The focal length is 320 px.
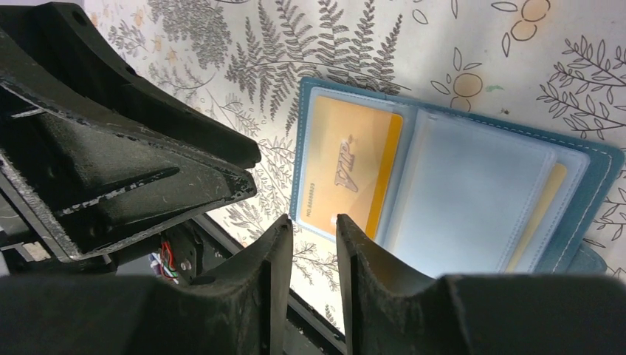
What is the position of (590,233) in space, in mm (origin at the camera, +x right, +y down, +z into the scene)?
(114, 22, 132)

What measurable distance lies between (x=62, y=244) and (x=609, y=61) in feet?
0.74

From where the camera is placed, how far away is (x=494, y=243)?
0.14 metres

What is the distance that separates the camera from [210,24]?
26.2cm

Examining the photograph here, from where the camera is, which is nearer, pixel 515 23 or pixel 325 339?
pixel 515 23

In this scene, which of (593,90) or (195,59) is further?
(195,59)

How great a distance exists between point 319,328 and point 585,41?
0.25m

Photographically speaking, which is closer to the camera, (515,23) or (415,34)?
(515,23)

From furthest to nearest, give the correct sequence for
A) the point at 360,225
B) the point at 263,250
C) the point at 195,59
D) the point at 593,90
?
the point at 195,59 > the point at 360,225 > the point at 593,90 > the point at 263,250

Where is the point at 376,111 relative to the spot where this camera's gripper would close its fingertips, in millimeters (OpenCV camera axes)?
(33, -55, 21)

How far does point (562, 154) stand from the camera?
0.412 ft

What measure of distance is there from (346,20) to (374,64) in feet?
0.10

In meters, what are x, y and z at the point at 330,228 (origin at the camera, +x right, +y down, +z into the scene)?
(0.009, 0.031, 0.211)

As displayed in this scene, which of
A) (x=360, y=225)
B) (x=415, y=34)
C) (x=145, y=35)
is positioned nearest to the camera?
(x=415, y=34)

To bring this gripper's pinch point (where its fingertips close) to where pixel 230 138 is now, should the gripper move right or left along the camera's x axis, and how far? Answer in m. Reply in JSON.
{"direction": "left", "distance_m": 0.046}

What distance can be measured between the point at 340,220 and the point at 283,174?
120 mm

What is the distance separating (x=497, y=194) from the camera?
0.457 feet

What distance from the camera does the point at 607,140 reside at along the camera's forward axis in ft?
0.40

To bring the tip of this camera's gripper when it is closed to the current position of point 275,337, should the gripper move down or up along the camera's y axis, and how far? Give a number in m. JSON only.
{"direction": "down", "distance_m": 0.027}

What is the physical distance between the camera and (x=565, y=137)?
0.13 m

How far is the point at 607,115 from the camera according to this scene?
0.393ft

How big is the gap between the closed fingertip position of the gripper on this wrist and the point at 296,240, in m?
0.11

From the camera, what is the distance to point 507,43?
13.5 centimetres

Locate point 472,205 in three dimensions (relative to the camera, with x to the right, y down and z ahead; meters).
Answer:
(0.072, 0.011, 0.147)

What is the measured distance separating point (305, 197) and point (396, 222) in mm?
66

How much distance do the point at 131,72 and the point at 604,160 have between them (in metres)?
0.22

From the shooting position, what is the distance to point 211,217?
0.34m
